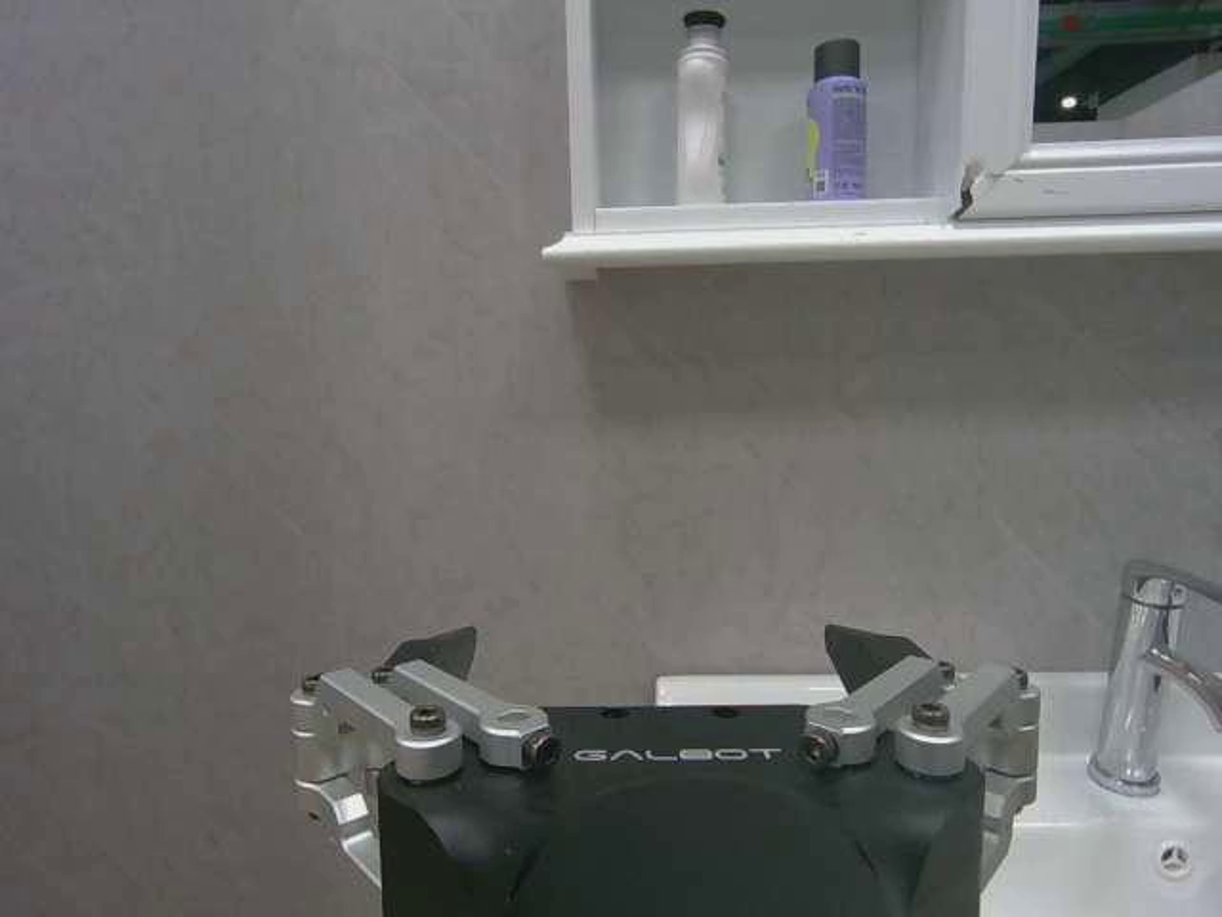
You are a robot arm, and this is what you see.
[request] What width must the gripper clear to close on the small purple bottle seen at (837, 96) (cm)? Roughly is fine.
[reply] 4
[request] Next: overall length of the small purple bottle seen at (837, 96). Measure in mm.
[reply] 119
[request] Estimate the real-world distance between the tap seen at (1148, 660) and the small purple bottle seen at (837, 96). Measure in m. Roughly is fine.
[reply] 0.50
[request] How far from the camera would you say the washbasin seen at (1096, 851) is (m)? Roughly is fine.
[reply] 0.58
